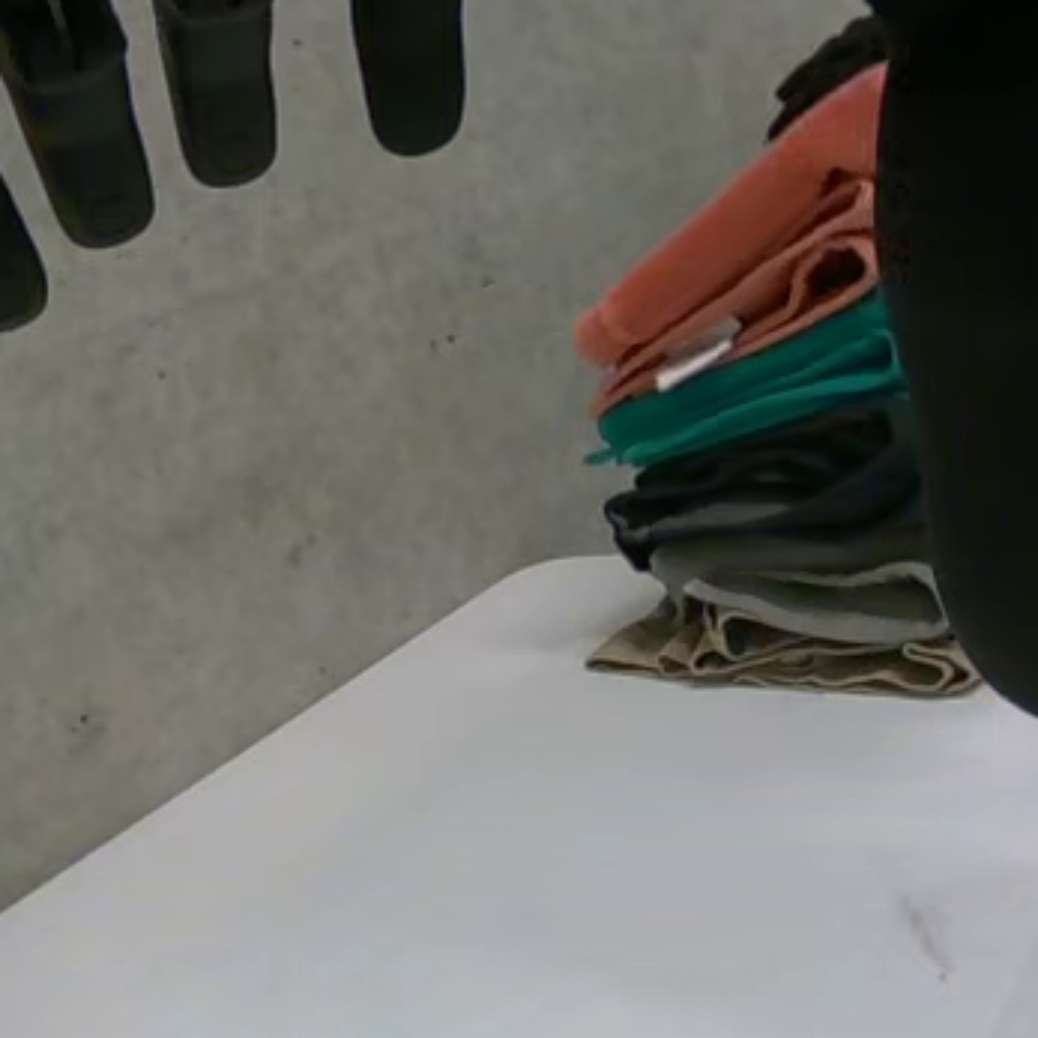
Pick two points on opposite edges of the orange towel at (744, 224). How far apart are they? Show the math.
Actual size ≈ 4.1 cm
Endpoints: (721, 196), (771, 256)
Apparent size = √((771 − 721)² + (256 − 196)²) = 78 px
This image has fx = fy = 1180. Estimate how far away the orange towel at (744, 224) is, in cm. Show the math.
Depth = focal length × actual size / apparent size = 1180 × 4.1 / 78 = 62.0 cm
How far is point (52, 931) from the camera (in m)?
0.647
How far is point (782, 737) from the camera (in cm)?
58.3
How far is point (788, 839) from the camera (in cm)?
49.9
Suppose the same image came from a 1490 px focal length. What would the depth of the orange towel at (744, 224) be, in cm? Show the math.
Depth = focal length × actual size / apparent size = 1490 × 4.1 / 78 = 78.3 cm
